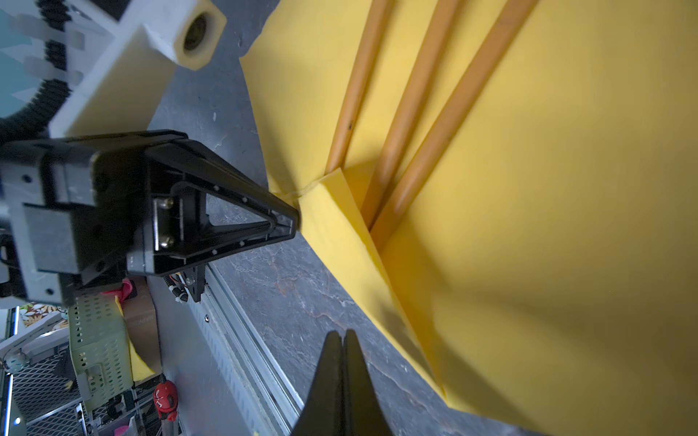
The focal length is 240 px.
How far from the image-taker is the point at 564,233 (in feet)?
0.227

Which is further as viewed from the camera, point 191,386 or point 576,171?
point 191,386

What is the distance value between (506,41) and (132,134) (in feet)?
0.565

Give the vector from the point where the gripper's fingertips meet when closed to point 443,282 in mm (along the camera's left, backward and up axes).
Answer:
(-40, -1, 24)

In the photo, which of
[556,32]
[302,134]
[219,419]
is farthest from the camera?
[219,419]

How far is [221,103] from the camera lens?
0.703 feet

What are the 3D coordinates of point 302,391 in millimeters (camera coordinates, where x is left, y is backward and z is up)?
(30, -181, -127)

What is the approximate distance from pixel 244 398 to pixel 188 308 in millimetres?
183

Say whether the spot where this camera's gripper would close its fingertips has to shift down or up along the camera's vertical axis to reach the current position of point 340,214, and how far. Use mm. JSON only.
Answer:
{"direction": "up", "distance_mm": 48}

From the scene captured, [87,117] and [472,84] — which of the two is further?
[87,117]

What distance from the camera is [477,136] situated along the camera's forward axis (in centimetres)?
8.0

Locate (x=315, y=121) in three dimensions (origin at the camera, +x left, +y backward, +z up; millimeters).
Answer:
(15, -132, 44)

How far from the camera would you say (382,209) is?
107 mm

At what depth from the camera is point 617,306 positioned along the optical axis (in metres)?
0.065

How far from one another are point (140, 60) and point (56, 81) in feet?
0.140

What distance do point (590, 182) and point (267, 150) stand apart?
0.161 metres

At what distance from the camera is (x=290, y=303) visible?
17.8cm

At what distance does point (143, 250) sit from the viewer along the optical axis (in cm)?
12.6

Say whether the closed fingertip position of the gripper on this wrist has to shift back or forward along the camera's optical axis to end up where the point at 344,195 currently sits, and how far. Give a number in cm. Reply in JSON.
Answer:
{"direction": "forward", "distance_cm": 1.8}

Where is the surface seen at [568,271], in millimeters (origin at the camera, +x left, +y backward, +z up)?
(-65, -70, -17)

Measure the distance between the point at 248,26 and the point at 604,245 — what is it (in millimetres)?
213

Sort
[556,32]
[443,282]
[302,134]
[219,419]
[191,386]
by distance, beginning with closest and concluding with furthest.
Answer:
[556,32], [443,282], [302,134], [219,419], [191,386]

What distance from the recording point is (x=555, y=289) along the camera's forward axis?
7.3 centimetres

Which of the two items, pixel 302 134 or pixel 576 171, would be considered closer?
pixel 576 171

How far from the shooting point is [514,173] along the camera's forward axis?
75 mm

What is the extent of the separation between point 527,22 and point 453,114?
0.028 m

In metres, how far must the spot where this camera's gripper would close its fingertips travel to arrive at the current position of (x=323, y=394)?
0.029
